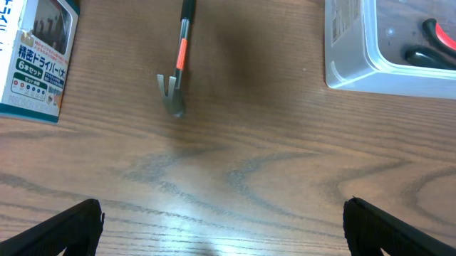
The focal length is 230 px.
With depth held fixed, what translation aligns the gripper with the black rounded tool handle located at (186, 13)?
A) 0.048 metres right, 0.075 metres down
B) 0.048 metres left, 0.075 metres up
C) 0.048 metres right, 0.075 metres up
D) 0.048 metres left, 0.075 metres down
B) 0.048 metres left, 0.075 metres up
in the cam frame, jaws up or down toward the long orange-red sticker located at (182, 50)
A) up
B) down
A) up
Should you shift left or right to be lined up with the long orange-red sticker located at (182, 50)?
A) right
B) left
B) left
